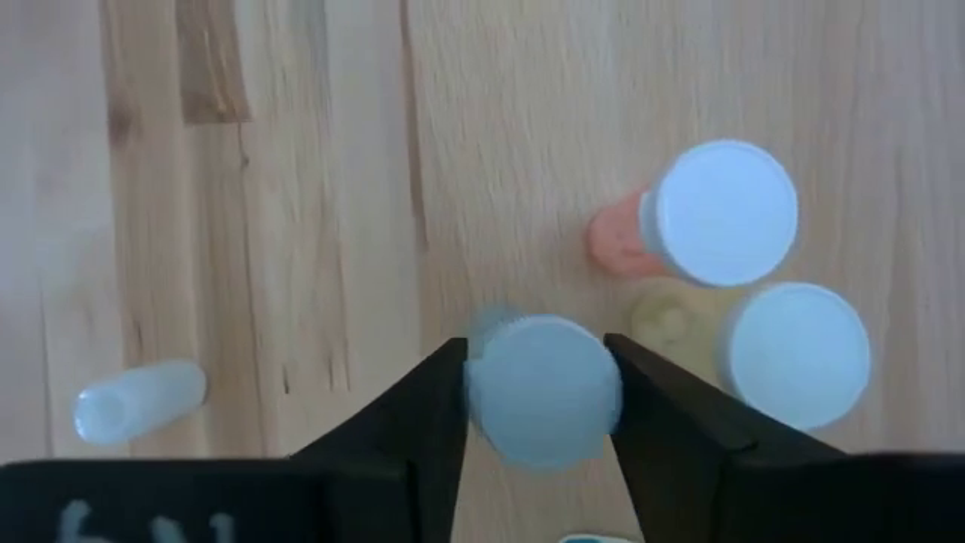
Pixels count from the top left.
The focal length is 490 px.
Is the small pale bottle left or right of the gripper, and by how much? Left: 17.6 cm
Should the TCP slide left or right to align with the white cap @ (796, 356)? Right
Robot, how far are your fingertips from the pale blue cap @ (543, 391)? 2.3 cm
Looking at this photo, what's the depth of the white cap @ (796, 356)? 9.0 cm
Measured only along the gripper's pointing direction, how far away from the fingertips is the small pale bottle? 9.9 cm
